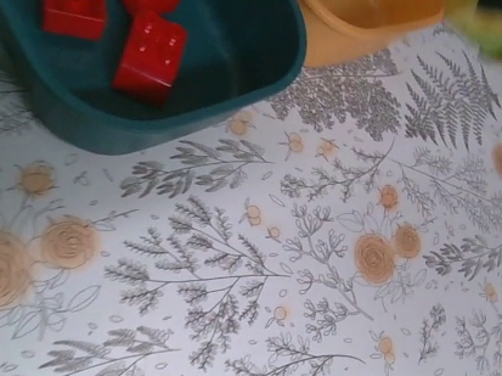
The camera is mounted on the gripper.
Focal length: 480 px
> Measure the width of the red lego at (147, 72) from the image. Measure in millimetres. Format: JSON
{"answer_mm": 33}
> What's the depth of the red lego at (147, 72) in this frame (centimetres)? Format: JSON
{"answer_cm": 27.7}
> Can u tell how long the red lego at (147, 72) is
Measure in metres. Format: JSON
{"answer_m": 0.049}
